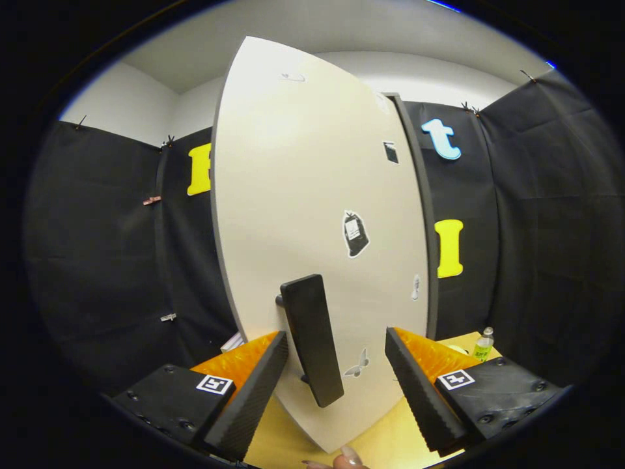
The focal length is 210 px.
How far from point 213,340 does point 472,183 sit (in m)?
1.559

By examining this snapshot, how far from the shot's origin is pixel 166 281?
0.886 meters

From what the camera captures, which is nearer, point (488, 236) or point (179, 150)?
point (488, 236)

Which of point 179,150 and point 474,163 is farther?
point 179,150

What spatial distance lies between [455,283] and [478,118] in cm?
112.7

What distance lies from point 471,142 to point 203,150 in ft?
4.592

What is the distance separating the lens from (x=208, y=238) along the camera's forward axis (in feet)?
2.882

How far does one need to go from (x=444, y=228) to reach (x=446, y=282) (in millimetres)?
297

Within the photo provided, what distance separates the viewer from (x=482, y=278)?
799 mm

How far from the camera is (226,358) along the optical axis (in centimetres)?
9.7

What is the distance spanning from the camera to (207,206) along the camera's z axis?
88.9cm

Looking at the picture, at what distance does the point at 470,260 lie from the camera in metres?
0.819

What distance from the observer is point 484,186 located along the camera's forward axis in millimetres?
798

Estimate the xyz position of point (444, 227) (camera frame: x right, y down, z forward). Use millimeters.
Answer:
(604, -42, 850)

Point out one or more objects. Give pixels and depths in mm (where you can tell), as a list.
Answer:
- table (388, 443)
- bottle (484, 343): 362 mm
- handle (312, 339)
- door (310, 215)
- cabinet (418, 215)

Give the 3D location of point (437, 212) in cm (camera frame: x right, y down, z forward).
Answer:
(56.7, -12.5, 85.5)

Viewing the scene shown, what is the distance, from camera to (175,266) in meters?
0.886

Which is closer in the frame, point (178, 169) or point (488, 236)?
point (488, 236)
